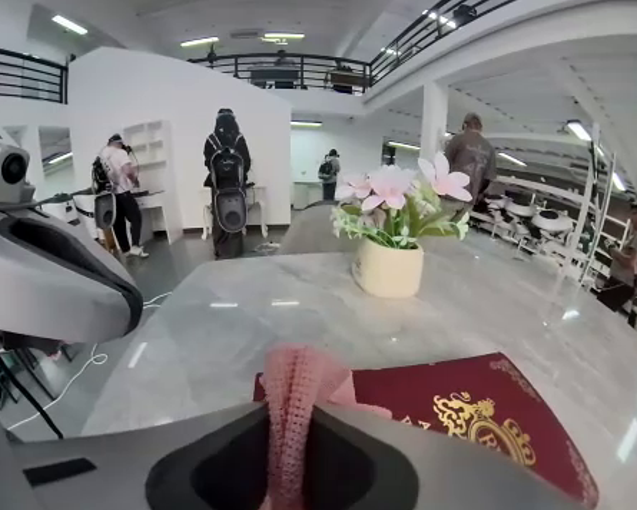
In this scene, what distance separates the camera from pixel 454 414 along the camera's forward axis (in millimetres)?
106

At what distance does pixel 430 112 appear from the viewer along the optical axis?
2.632 m

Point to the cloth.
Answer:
(294,401)

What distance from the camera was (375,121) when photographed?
4607 mm

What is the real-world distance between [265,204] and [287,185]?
46.3cm

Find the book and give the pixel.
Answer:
(480, 423)

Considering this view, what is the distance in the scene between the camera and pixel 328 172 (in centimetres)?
489.2

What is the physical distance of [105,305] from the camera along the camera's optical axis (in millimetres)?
61

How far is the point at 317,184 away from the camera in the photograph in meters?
4.996

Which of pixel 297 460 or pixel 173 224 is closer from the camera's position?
pixel 297 460

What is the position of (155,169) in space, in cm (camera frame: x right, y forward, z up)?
(-256.4, 288.9, 149.6)

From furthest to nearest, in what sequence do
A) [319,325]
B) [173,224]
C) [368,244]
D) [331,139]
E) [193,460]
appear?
[331,139], [173,224], [368,244], [319,325], [193,460]

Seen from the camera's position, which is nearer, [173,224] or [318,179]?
[173,224]

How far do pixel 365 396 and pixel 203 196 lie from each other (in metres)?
3.812

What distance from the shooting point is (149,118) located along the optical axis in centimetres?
259.7

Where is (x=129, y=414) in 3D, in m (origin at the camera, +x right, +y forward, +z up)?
(-0.158, 0.108, -0.129)

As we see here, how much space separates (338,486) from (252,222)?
3.636 m

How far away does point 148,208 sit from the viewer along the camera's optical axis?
288.9 cm

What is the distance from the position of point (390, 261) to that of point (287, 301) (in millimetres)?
161
